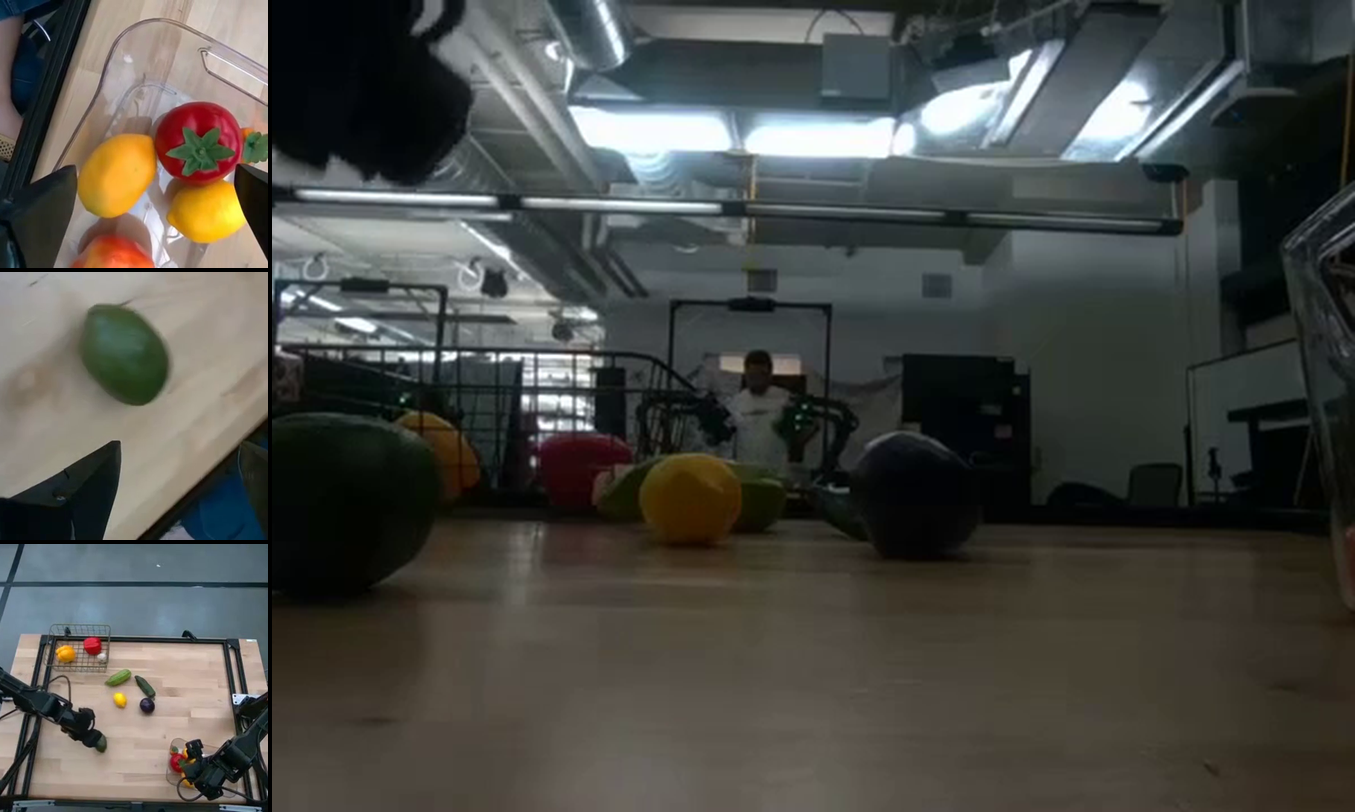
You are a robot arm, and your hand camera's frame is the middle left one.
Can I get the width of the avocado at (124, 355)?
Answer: Roughly 4.7cm
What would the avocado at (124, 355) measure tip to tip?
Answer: Roughly 6.7cm
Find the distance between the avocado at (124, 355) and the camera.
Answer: Roughly 14.1cm
